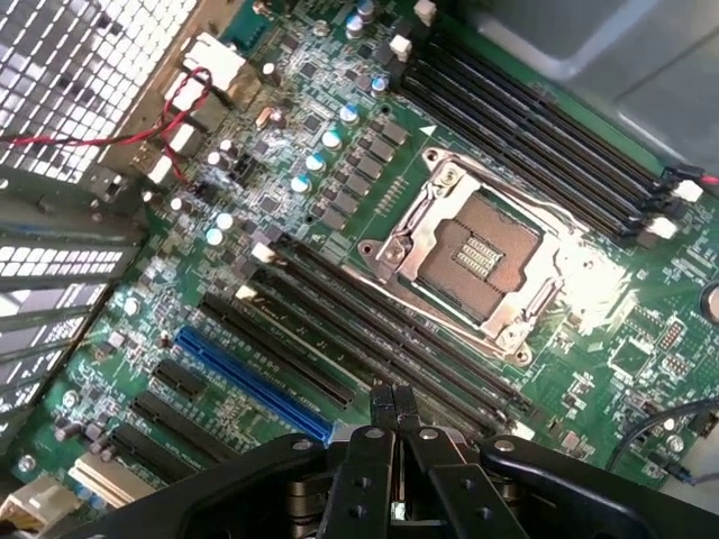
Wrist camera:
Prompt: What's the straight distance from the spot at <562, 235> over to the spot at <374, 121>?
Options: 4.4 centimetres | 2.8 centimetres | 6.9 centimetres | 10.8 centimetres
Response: 10.8 centimetres

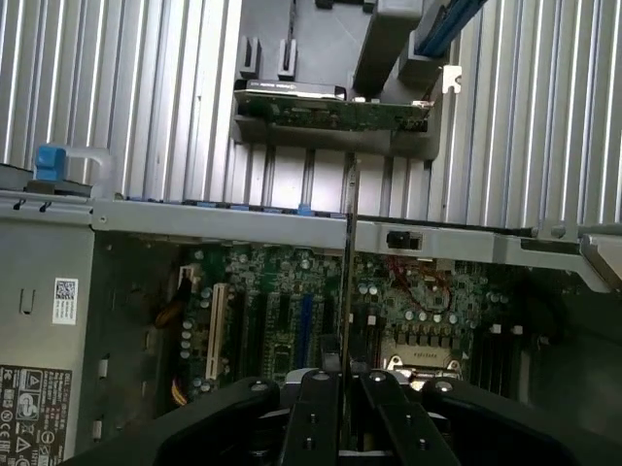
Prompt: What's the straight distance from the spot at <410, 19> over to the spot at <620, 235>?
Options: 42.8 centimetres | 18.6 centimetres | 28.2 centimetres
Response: 18.6 centimetres

